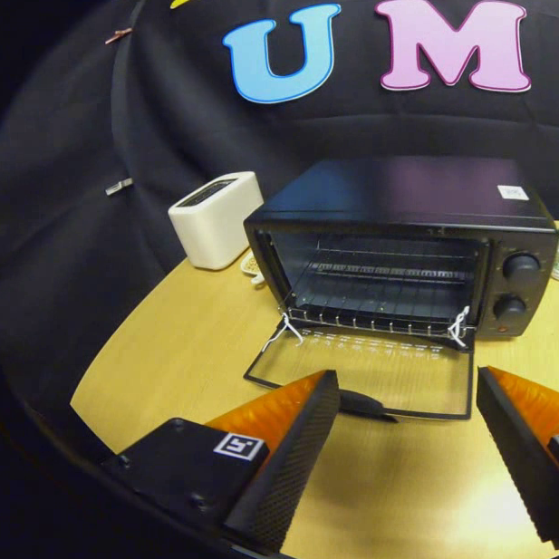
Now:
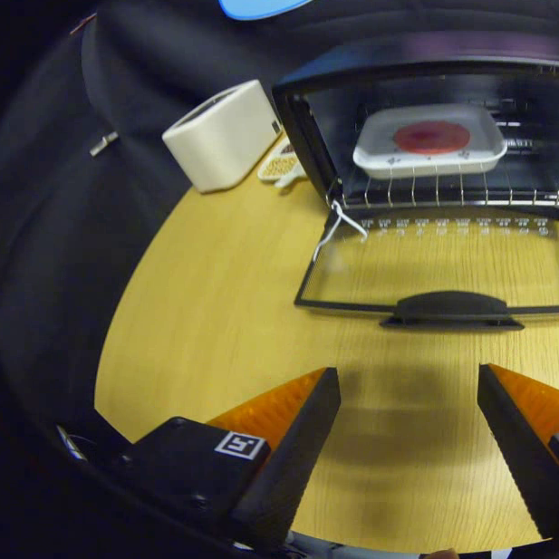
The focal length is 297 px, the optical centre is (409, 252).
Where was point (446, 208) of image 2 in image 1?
[362, 331]
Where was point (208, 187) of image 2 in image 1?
[200, 264]
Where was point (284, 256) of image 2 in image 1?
[245, 341]
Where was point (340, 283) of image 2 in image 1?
[280, 370]
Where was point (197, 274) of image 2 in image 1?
[178, 337]
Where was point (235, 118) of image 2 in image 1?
[229, 209]
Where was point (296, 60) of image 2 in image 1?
[292, 158]
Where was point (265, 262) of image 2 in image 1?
[231, 342]
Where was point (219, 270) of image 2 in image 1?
[196, 338]
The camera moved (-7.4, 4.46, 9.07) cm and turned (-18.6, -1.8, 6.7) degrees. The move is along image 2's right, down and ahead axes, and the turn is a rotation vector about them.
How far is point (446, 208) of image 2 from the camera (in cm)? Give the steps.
Match in image 1: (362, 331)
Lens distortion: too large to triangulate
Depth ≈ 29.7 cm
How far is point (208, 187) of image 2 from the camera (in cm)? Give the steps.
Match in image 1: (200, 264)
Lens distortion: too large to triangulate
Depth ≈ 44.8 cm
